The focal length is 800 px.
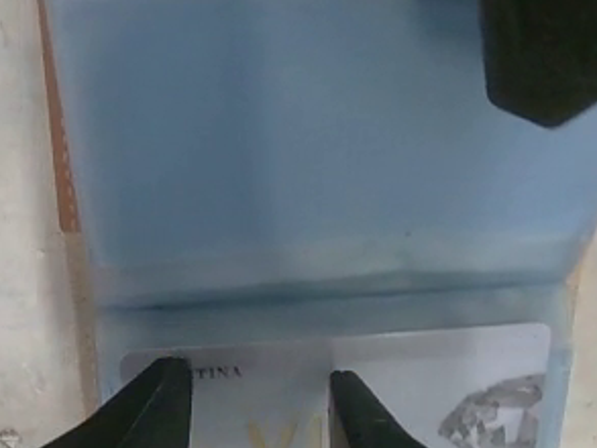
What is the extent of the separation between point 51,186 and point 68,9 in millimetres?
41

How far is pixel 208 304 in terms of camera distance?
0.488ft

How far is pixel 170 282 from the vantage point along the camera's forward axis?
0.144 m

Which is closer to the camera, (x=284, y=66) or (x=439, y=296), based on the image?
(x=284, y=66)

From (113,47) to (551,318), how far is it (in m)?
0.099

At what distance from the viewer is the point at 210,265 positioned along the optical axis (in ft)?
0.472

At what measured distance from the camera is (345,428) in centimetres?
10.9

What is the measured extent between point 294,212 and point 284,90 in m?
0.023

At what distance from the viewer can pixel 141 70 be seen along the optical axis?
122 mm

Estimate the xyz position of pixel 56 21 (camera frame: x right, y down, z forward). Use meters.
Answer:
(-0.035, -0.029, 0.117)

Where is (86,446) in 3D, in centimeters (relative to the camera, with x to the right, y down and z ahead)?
(-2.7, 2.8, 9.9)

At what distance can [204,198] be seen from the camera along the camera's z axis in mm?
136

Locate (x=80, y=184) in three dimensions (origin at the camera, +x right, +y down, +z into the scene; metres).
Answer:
(-0.036, -0.006, 0.132)

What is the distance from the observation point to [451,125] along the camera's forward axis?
0.439 feet

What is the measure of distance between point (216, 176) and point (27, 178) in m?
0.038

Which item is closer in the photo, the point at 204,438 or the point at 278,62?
the point at 278,62

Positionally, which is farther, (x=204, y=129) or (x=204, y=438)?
(x=204, y=438)

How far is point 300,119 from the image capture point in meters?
0.130

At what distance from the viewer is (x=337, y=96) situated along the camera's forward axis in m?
0.128

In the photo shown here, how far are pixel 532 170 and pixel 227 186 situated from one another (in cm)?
5.4

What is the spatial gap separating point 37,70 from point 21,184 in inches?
0.83
